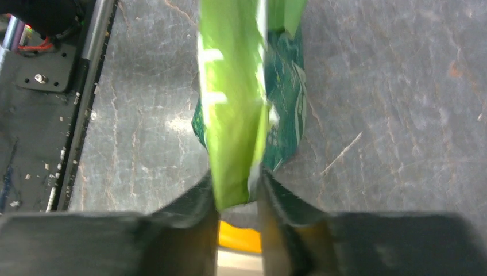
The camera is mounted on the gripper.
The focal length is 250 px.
> how far is the yellow handle away from the gripper tips
(Unit: cm)
12.4
